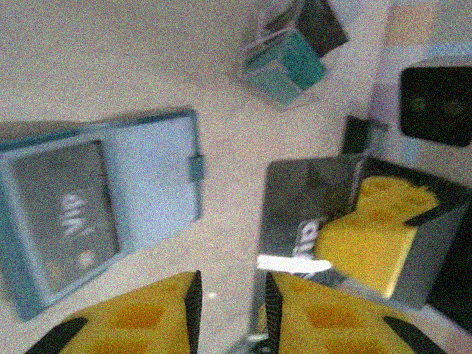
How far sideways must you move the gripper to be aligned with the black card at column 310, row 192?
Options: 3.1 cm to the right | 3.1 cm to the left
3.1 cm to the right
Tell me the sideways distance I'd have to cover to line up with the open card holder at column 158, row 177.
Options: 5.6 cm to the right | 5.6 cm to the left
5.6 cm to the left
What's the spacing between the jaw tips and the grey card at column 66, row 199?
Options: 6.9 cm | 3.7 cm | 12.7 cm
12.7 cm
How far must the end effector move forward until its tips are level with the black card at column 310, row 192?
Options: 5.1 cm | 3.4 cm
3.4 cm
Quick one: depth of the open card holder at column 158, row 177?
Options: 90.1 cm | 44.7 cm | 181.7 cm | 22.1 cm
22.1 cm
